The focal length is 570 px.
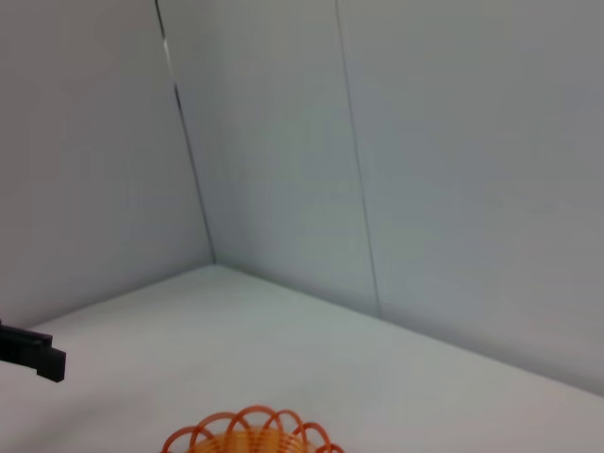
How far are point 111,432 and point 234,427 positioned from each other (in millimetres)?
126

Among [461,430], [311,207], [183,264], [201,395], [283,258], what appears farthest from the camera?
[183,264]

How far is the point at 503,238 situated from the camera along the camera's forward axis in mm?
504

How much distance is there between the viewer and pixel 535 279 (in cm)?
49.1

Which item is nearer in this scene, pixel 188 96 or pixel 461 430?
pixel 461 430

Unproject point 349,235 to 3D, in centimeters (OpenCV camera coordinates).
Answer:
(4.9, 0.9, 67.6)

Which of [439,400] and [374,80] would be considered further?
[374,80]

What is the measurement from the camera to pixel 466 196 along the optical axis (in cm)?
52.1

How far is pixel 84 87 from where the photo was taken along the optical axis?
2.692 ft

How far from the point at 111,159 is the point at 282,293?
33.1cm

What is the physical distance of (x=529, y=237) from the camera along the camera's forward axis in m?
0.482

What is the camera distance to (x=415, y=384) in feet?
1.683

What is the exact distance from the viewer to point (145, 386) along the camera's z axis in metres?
0.592

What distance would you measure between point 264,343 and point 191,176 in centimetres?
39.1

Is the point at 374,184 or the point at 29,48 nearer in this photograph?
the point at 374,184

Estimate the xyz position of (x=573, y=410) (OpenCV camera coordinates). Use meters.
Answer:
(0.204, 0.140, 0.445)

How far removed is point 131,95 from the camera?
861 millimetres

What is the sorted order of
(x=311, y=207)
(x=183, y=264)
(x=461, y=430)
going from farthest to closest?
(x=183, y=264), (x=311, y=207), (x=461, y=430)

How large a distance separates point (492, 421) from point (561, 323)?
4.17 inches

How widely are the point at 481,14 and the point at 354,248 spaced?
1.005 ft

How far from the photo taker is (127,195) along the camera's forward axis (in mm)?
880

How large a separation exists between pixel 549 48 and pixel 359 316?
1.189 feet

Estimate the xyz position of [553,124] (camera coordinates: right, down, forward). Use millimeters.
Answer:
(185, -79, 435)
